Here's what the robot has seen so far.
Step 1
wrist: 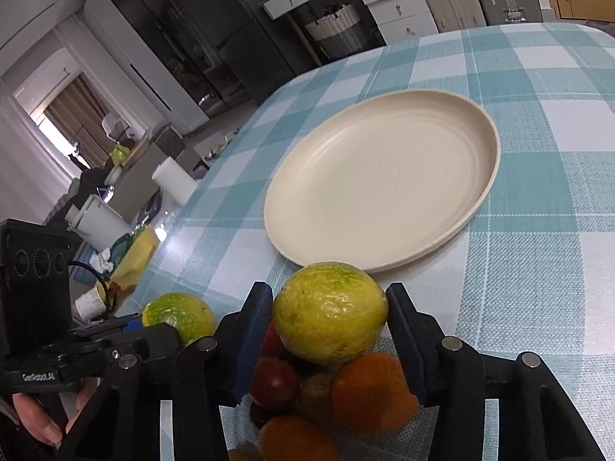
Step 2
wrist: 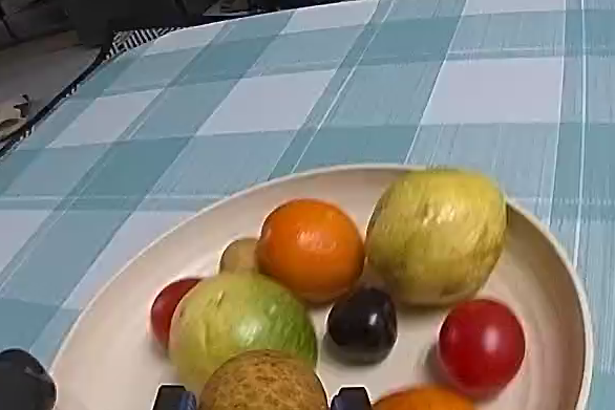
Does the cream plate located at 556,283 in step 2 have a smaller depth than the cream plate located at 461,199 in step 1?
No
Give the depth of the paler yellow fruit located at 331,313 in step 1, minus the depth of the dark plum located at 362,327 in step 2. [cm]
-12.4 cm
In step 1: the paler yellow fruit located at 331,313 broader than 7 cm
No
